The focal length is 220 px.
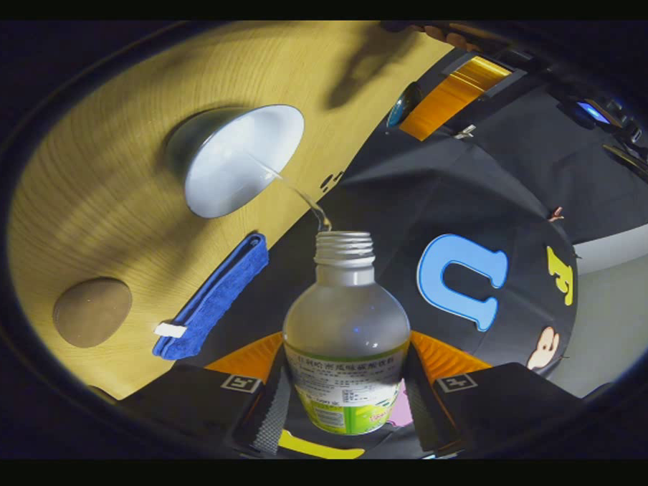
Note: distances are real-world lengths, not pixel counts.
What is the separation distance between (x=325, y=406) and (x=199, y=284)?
25.8 cm

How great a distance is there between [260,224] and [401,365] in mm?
328

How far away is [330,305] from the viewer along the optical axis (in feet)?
0.318

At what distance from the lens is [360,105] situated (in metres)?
0.301

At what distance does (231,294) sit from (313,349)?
0.341m

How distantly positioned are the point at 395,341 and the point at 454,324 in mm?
467

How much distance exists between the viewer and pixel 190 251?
0.204 metres

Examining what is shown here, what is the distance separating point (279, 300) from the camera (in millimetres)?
488

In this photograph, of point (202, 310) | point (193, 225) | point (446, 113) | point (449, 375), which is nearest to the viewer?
point (449, 375)

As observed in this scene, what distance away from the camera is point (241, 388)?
61mm

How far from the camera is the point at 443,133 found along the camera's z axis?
539 mm

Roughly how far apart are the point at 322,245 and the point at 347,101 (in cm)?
28.7

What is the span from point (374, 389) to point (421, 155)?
68.0cm

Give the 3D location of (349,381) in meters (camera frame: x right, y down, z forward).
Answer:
(0.010, 0.075, 0.082)

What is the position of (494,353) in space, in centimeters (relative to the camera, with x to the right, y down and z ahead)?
(44.3, 32.5, 35.3)

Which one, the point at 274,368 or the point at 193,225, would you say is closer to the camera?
the point at 274,368

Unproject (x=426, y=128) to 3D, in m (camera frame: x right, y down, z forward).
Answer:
(0.089, -0.122, 0.153)

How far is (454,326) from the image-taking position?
418mm

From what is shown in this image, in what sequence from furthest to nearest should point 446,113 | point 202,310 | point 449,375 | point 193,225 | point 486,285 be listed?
point 486,285 > point 202,310 > point 193,225 > point 446,113 > point 449,375

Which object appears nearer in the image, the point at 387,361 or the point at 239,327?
the point at 387,361

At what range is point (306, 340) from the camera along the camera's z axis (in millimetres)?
92

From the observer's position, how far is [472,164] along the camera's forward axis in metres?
0.530

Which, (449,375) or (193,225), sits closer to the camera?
(449,375)
